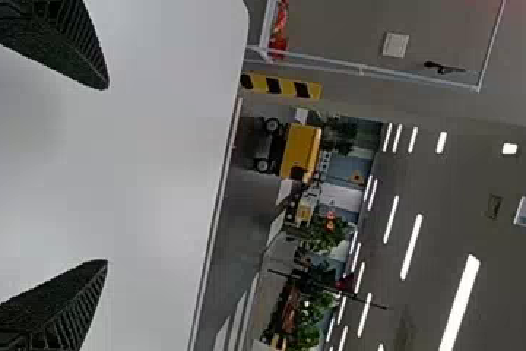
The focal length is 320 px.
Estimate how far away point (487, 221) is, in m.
3.463
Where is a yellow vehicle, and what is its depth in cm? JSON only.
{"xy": [295, 142], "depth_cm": 406.8}
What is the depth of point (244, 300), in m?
5.580
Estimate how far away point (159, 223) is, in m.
0.411
